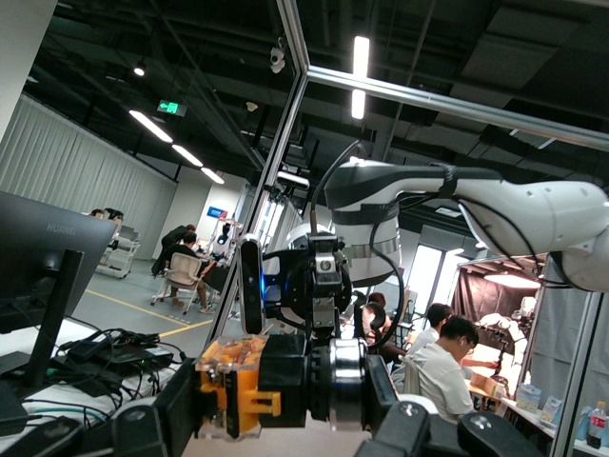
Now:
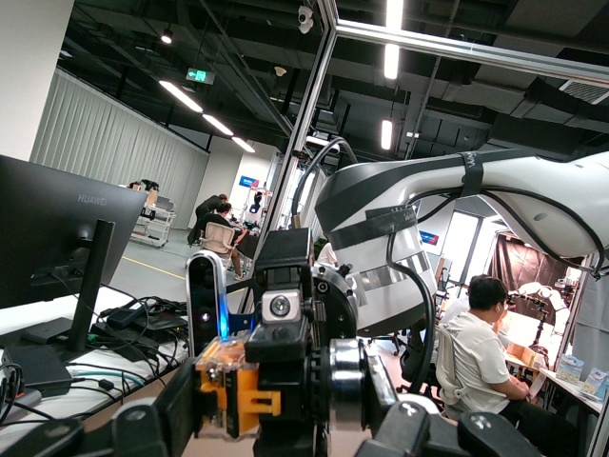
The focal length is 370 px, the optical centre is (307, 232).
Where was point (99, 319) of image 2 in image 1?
[59, 352]
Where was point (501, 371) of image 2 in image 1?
[466, 402]
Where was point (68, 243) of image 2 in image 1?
[32, 273]
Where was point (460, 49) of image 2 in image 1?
[420, 98]
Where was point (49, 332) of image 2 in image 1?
[4, 367]
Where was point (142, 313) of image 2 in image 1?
[106, 346]
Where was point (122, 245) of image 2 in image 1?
[88, 275]
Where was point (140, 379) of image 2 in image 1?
[102, 415]
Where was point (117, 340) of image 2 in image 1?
[78, 374]
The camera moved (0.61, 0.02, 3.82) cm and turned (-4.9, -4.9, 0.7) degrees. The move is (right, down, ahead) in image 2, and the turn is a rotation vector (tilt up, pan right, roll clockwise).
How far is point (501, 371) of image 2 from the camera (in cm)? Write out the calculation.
Match in image 1: (466, 402)
Lens distortion: small
With the camera's turn undone = (466, 402) rotated by (4.9, 4.9, -0.7) degrees = (500, 369)
Disparity in y = 369 - 371 = -2 px, too small to triangulate
Depth by eye ≈ 207.6 cm
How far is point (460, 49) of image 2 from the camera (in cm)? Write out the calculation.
Match in image 1: (420, 98)
Lens distortion: small
With the camera's turn undone = (420, 98) rotated by (4.9, 4.9, -0.7) degrees = (459, 54)
Disparity in y = 54 - 49 = 5 px, too small to triangulate
Depth by eye ≈ 124.6 cm
